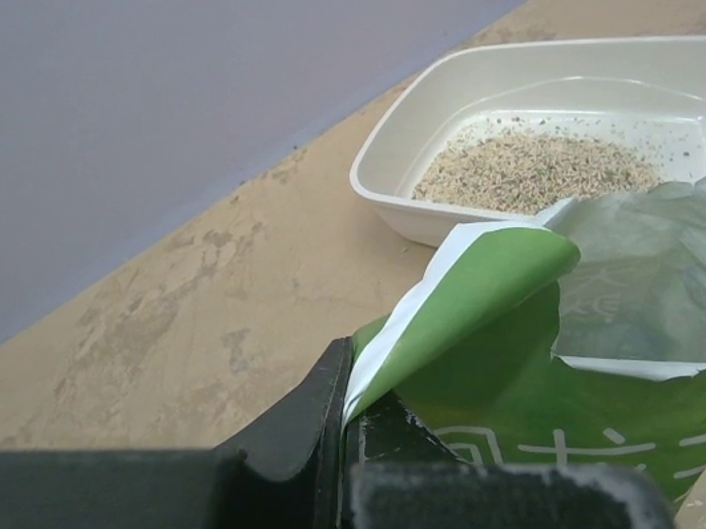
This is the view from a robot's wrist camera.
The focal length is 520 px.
### Between the surface at (342, 217) and the surface at (696, 202), which is further from where the shot was taken?
Depth comparison of the surface at (696, 202) and the surface at (342, 217): the farther is the surface at (342, 217).

### Between the surface at (537, 410) and the surface at (604, 247), which is further from where the shot was taken?
Depth comparison of the surface at (604, 247) and the surface at (537, 410): the farther is the surface at (604, 247).

### Between the surface at (153, 186) and the surface at (491, 154), which is further from where the shot was taken?
Depth comparison of the surface at (491, 154) and the surface at (153, 186): the farther is the surface at (153, 186).

### Give me the depth of the surface at (279, 513). A rough figure will do.
The camera is separated from the surface at (279, 513) by 47 millimeters.

### Tell me the distance between the surface at (279, 513) and the surface at (537, 410). A rough figure will do.
The straight-line distance between the surface at (279, 513) and the surface at (537, 410) is 125 millimeters.

